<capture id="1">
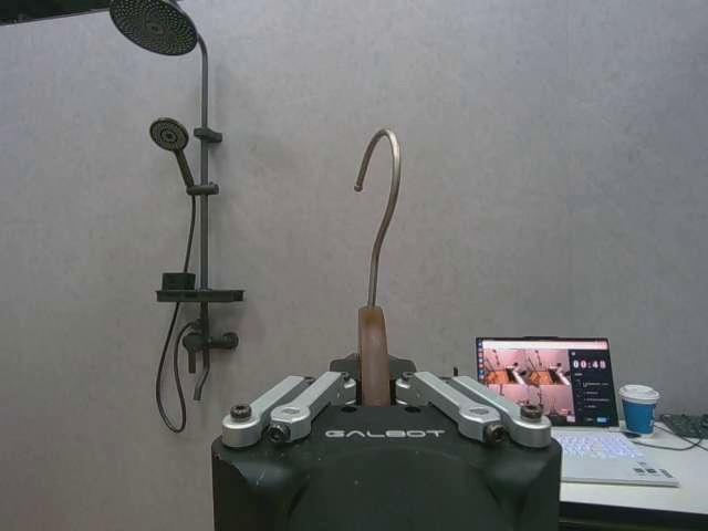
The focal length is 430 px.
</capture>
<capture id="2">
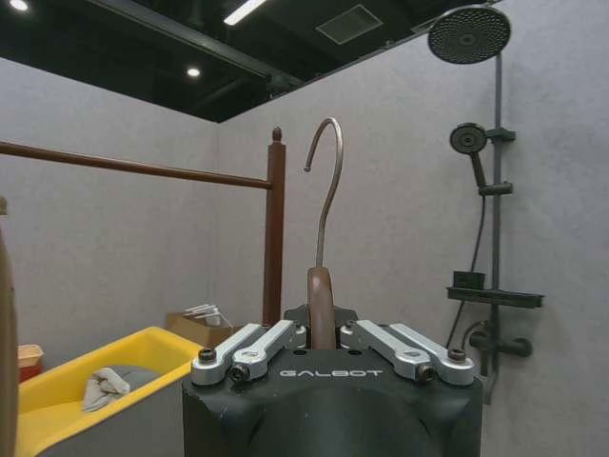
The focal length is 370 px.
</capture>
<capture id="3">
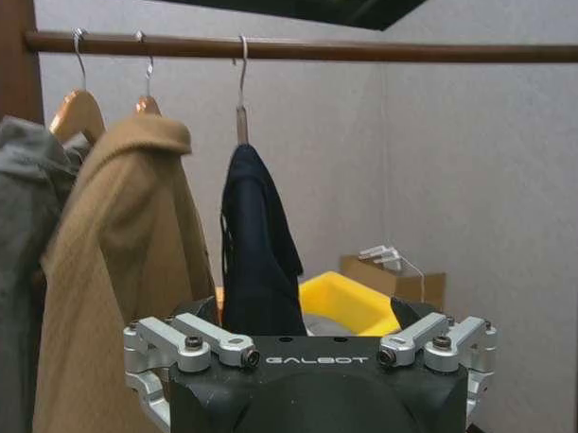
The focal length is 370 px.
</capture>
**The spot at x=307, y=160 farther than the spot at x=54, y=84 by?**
0.66 meters

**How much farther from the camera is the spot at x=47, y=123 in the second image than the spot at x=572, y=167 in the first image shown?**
0.84 meters

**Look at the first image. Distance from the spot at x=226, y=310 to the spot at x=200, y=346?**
0.15 meters

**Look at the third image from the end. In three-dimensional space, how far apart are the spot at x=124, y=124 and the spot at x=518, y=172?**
1.39 meters

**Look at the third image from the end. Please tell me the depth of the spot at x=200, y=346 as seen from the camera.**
1.42 meters

